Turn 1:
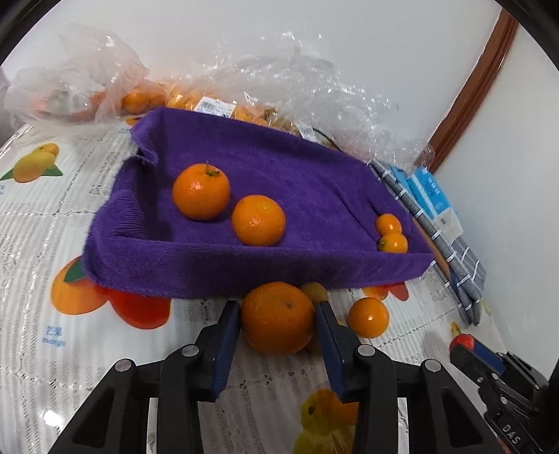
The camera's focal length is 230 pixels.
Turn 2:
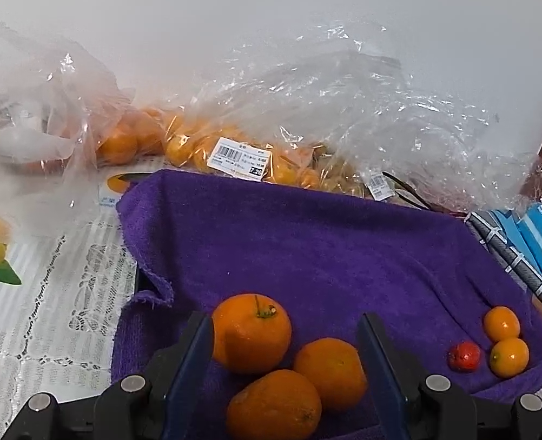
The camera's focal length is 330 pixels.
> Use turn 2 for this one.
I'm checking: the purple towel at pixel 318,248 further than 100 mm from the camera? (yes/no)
yes
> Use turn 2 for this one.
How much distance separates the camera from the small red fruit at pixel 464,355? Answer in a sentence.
Seen from the camera, the small red fruit at pixel 464,355 lies at a depth of 189 mm.
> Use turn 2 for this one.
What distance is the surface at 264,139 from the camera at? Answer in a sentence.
The range from the camera to the surface at 264,139 is 348 mm.
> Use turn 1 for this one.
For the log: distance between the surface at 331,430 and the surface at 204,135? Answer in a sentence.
The estimated distance from the surface at 204,135 to the surface at 331,430 is 300 mm.
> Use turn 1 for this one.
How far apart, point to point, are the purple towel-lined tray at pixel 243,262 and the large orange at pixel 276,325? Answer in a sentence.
From the purple towel-lined tray at pixel 243,262 to the large orange at pixel 276,325 it is 39 mm.
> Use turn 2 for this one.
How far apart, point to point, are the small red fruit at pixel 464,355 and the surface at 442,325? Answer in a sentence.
Between the small red fruit at pixel 464,355 and the surface at 442,325, the distance is 48 mm.
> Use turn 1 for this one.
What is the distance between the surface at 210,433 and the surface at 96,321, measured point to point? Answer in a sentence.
Taking depth into account, the surface at 210,433 and the surface at 96,321 are 85 mm apart.
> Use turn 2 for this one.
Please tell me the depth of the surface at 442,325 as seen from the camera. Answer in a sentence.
The estimated depth of the surface at 442,325 from the camera is 236 mm.
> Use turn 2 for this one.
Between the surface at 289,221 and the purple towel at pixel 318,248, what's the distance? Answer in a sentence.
The Euclidean distance from the surface at 289,221 to the purple towel at pixel 318,248 measures 34 mm.
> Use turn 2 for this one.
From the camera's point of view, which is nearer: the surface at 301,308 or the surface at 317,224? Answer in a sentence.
Measured from the camera, the closer of the surface at 301,308 and the surface at 317,224 is the surface at 301,308.
